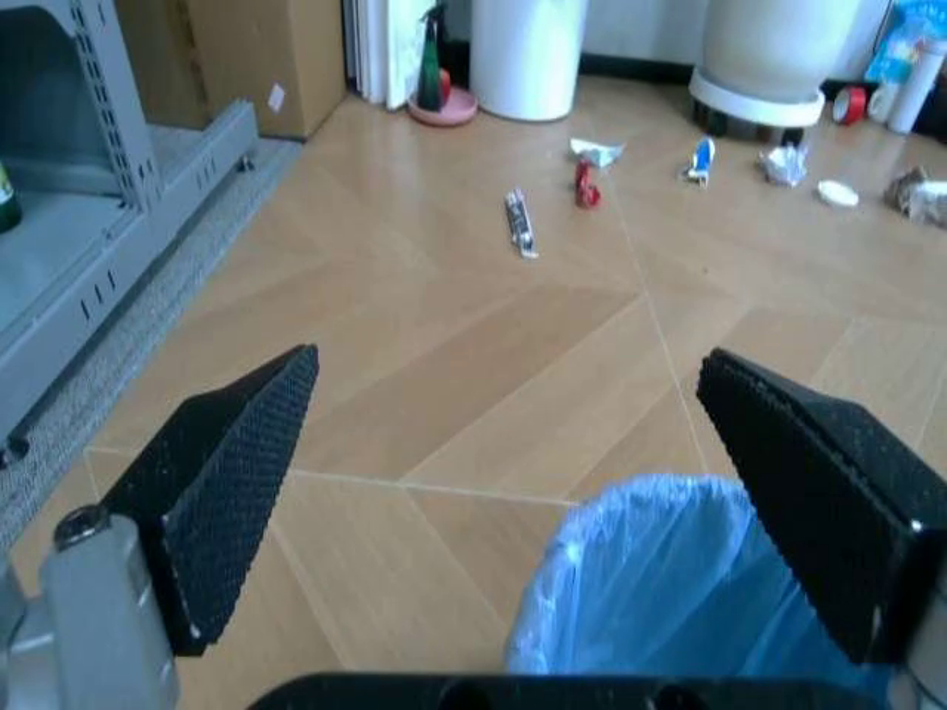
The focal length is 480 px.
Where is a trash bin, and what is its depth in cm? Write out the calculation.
Position in the image: (524, 40)
Edge pixels: (471, 60), (577, 60)
Span in pixels = 577 - 471 = 106 px
Actual span ≈ 32.0 cm
Depth = focal length × actual span / span in pixels = 480 × 32.0 / 106 = 144.9 cm
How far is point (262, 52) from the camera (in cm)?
113.4
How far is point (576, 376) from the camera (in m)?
0.730
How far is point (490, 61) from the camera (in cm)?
142.2
